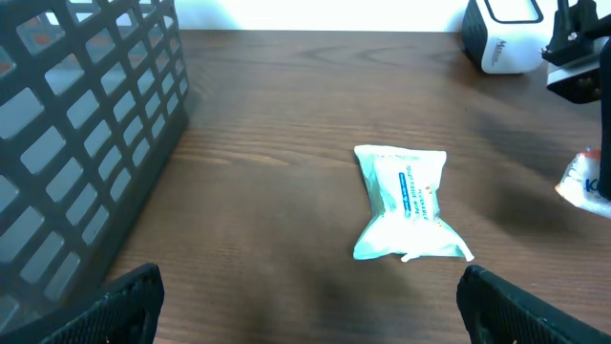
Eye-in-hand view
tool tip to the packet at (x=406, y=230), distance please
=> 144 mm
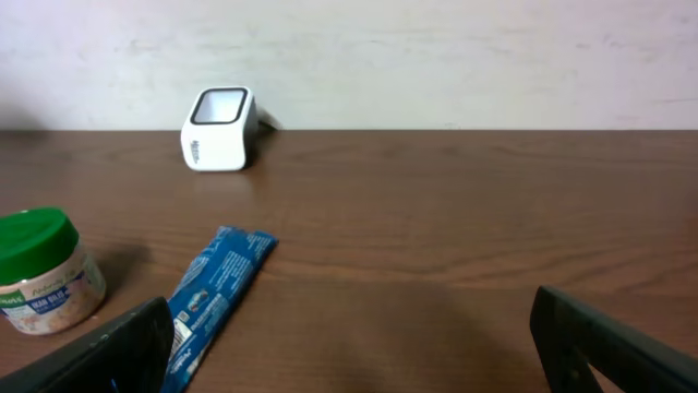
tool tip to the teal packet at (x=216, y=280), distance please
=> 215 mm
